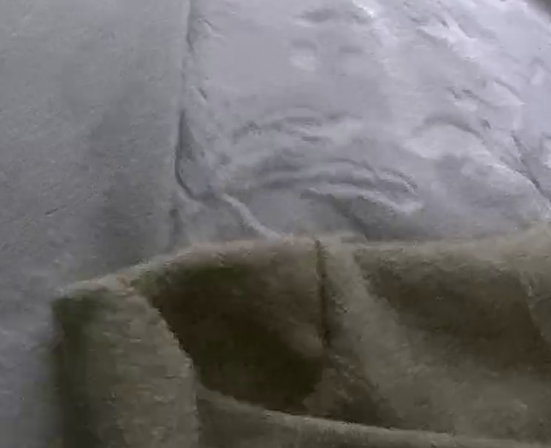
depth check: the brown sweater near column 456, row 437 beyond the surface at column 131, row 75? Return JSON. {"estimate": false}
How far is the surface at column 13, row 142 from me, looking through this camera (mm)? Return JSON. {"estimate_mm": 119}
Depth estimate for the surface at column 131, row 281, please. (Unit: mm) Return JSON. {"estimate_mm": 112}
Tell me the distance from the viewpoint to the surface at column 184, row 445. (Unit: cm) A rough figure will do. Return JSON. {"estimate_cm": 9}
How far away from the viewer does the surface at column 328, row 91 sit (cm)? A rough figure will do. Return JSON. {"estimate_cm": 17}
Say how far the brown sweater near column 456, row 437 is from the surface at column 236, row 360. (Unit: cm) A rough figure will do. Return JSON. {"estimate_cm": 6}
